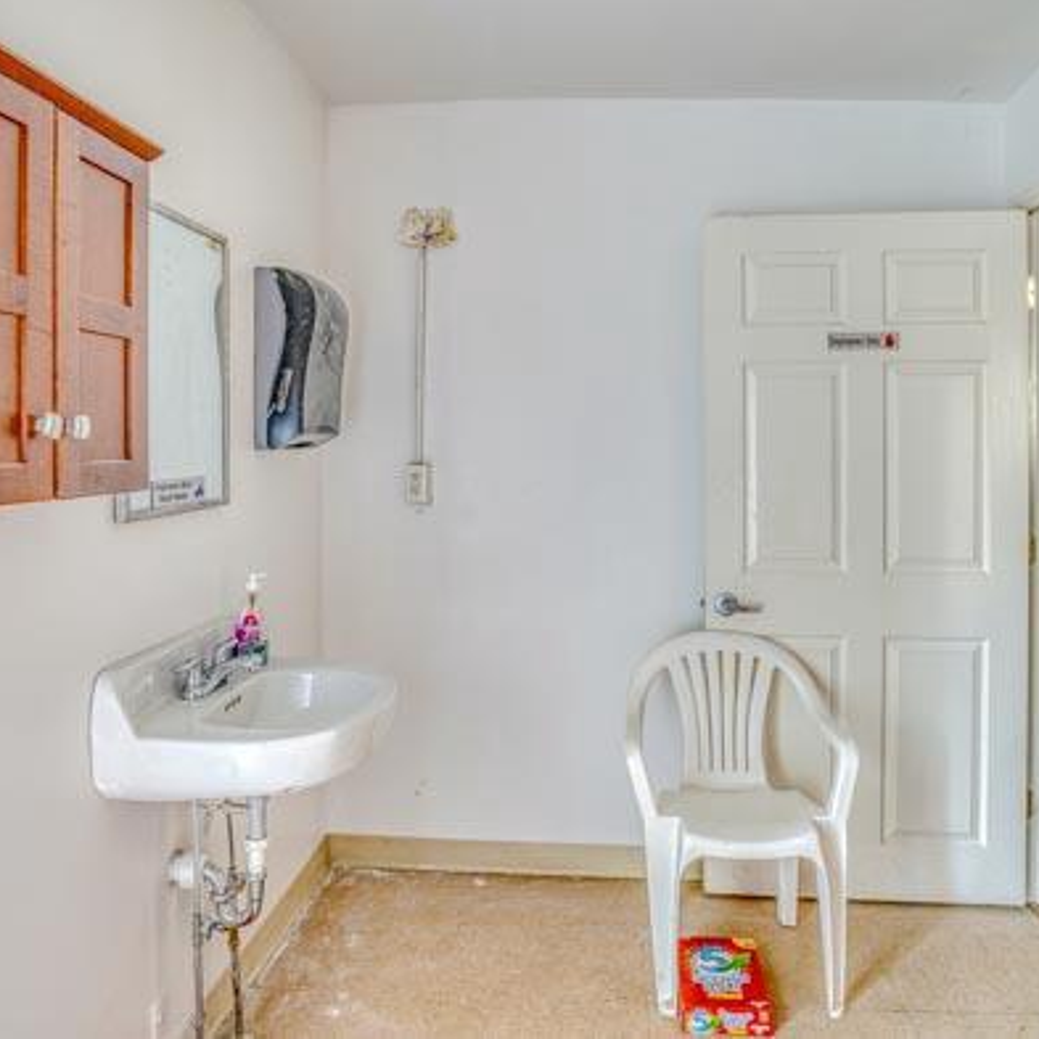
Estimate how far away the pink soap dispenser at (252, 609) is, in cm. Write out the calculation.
Edge pixels: (249, 573), (252, 653)
True size: about 17.7 cm
Size in the image = sqrt((252 - 249)^2 + (653 - 573)^2) = 80 px
Focal length: about 980 px
Distance from the camera = focal length * true size / size in the image = 980 * 17.7 / 80 = 216.8 cm
